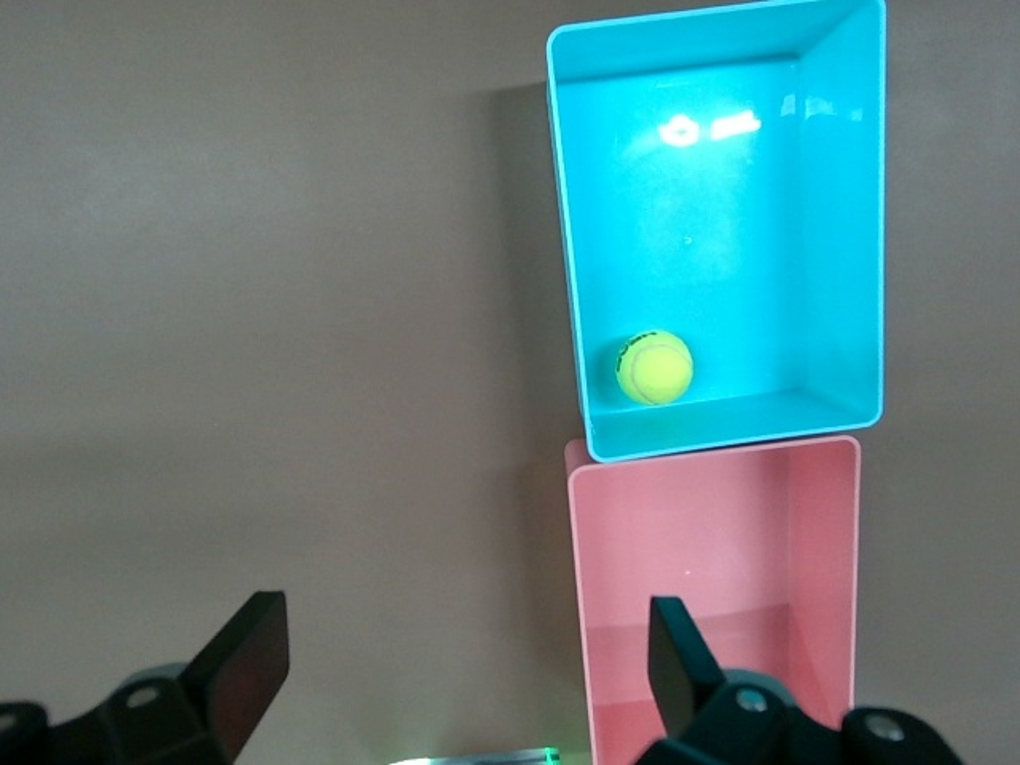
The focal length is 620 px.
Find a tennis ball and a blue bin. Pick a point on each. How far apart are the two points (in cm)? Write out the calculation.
Tennis ball: at (654, 362), depth ≈ 51.5 cm
Blue bin: at (721, 131), depth ≈ 53.4 cm
Offset across the image ≈ 21.2 cm
Depth offset = 53.4 - 51.5 = 1.9 cm
Distance = √(offset across the image² + depth offset²) = √(21.2² + 1.9²) = 21.3 cm
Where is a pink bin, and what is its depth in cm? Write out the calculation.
Position in the image: (745, 529)
Edge pixels: (579, 602), (855, 599)
Span in the image = √((855 - 579)² + (602 - 599)²) = 276 px
Physical span ≈ 25.0 cm
Distance from the camera = focal length · physical span / span in the image = 620 · 25.0 / 276 = 56.2 cm
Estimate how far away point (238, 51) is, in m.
0.501
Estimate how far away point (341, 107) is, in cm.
51.4
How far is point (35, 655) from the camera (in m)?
0.607
